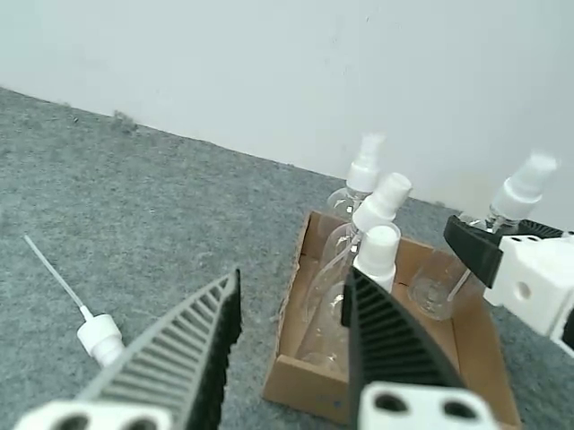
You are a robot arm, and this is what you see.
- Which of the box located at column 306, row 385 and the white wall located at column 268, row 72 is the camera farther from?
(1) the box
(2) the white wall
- (2)
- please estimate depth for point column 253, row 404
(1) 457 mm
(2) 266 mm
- (2)
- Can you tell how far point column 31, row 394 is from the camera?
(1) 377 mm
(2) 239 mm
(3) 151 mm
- (2)
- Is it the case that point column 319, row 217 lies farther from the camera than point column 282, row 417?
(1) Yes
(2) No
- (1)
